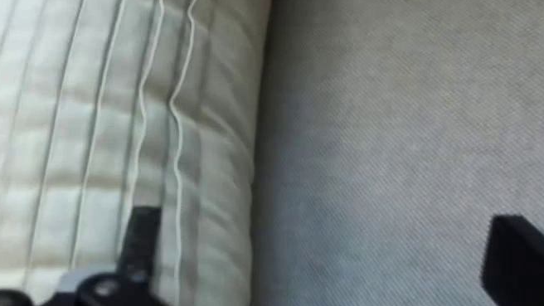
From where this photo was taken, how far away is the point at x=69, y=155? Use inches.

Estimated at 7.5 inches.

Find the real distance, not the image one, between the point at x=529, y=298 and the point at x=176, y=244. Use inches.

4.0 inches

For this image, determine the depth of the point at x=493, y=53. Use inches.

Approximately 9.1 inches.

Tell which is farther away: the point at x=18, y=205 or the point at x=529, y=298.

the point at x=18, y=205

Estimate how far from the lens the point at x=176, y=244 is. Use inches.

It's about 7.7 inches away.

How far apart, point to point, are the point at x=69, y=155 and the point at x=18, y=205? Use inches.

0.9 inches

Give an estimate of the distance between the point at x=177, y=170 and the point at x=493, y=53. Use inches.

Approximately 4.8 inches.

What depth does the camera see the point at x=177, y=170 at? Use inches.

8.1 inches.

